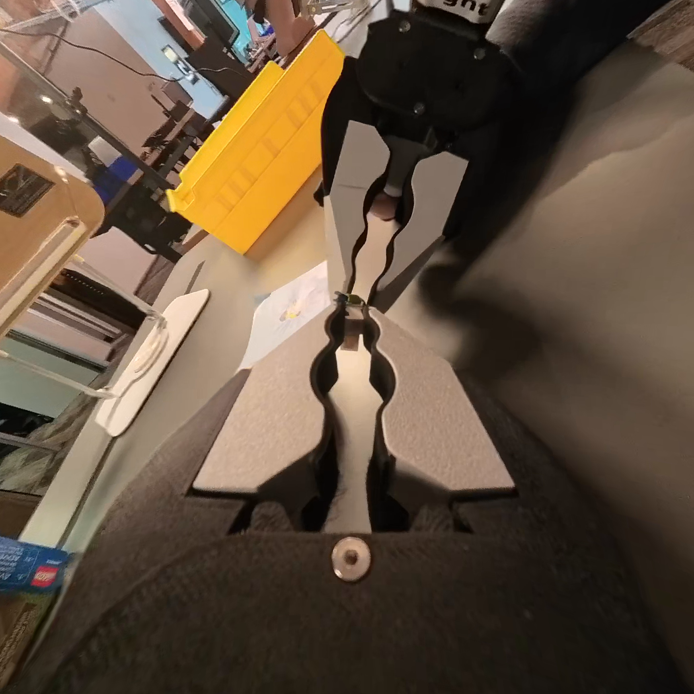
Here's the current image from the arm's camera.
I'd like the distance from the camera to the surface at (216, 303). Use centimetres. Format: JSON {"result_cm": 44}
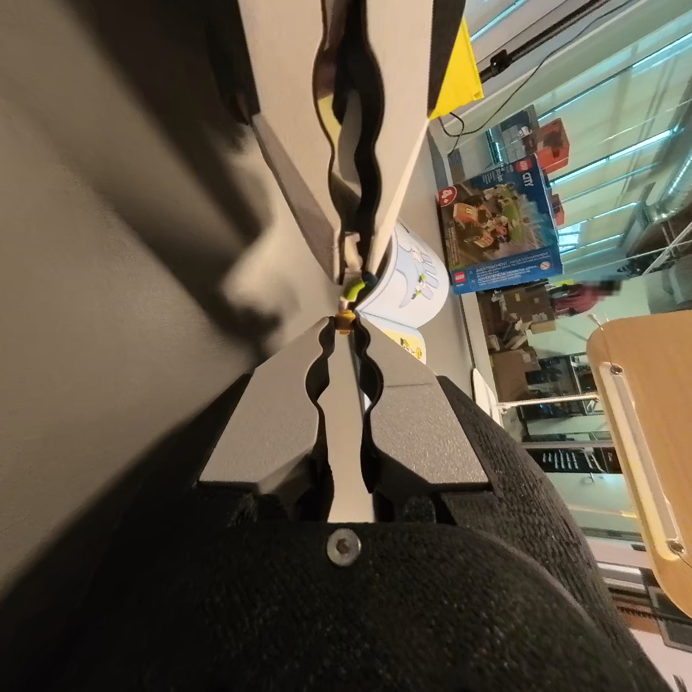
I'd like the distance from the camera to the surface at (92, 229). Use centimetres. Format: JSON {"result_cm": 9}
